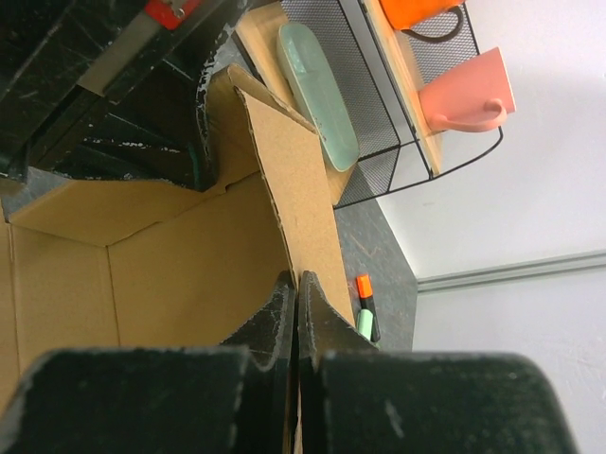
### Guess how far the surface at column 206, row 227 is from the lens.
8.8 inches.

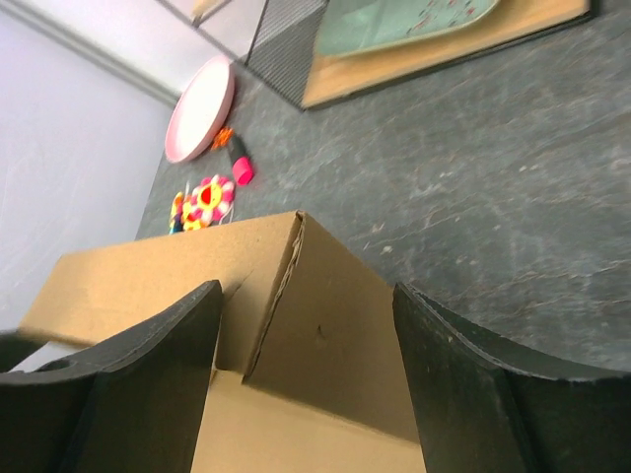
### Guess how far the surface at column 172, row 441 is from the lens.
3.7 inches.

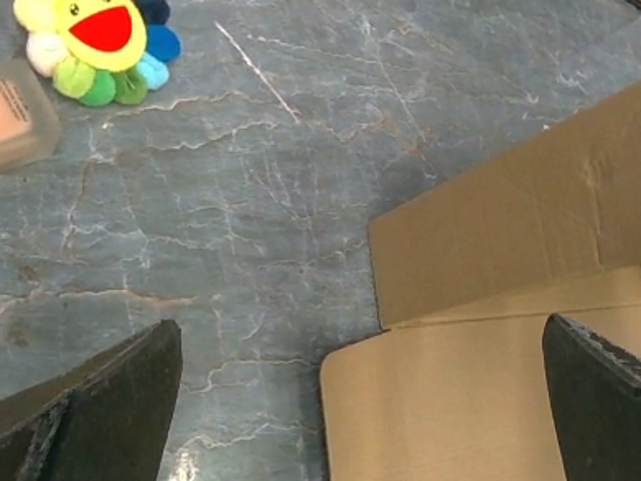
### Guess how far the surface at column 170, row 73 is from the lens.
12.8 inches.

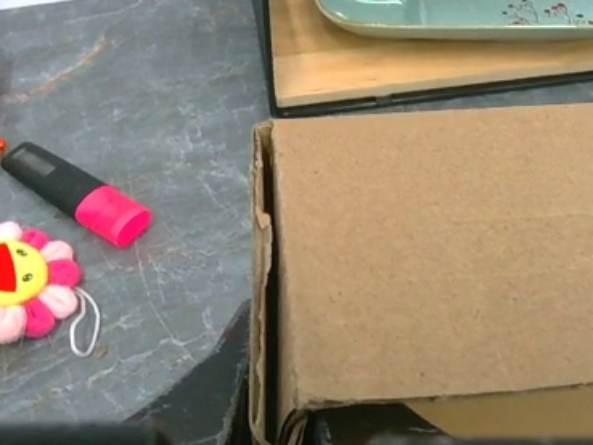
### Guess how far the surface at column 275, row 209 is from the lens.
3.9 inches.

